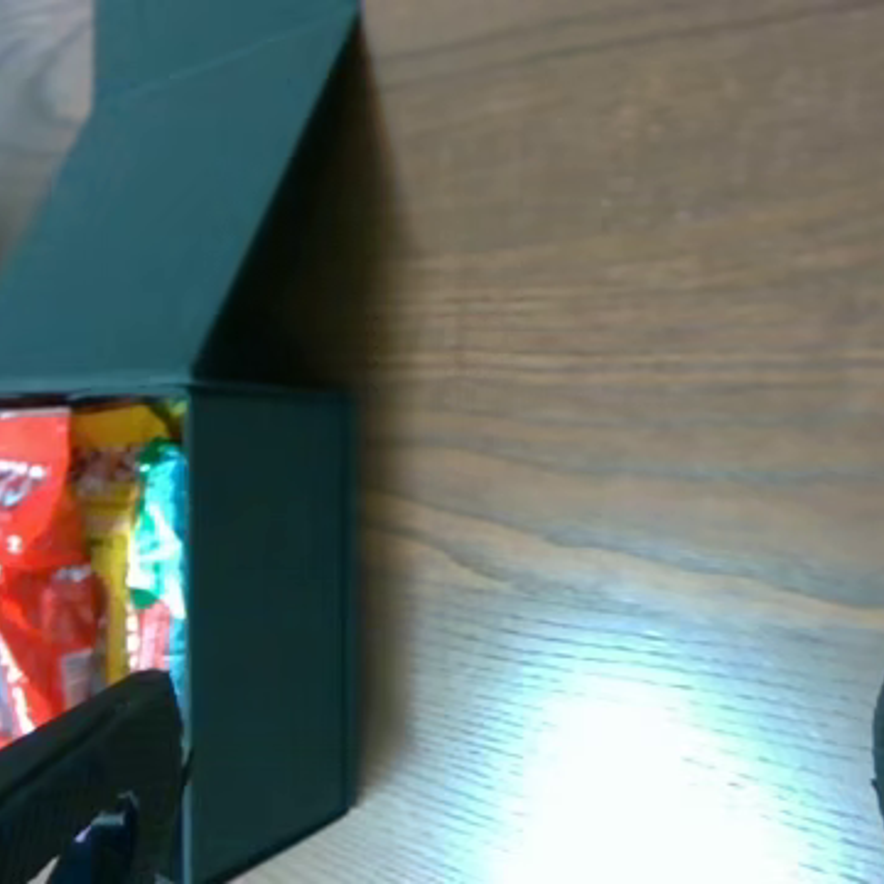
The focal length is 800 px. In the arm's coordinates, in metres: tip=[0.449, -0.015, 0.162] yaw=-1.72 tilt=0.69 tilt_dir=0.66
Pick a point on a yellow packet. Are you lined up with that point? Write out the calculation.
Yellow packet: at (111, 430)
Where the gripper would land if lowered vertically: (811, 567)
Gap right in the image ≈ -0.277 m
Gap up in the image ≈ 0.044 m
Image right, in the arm's axes = (cos(yaw), sin(yaw)) = (cos(-1.72), sin(-1.72)) = (-0.149, -0.989)
Image up, in the arm's axes = (-sin(yaw), cos(yaw)) = (0.989, -0.149)
Move = gap right × image right + gap up × image up = -0.277 × (-0.149, -0.989) + 0.044 × (0.989, -0.149) = (0.085, 0.267) m
Goal = tip + move = (0.449, -0.015) + (0.085, 0.267) = (0.534, 0.252) m
Distance to move = √(0.085² + 0.267²) = 0.280 m
Lined up (within 0.02 m)? 0.280 ≥ 0.02, so no
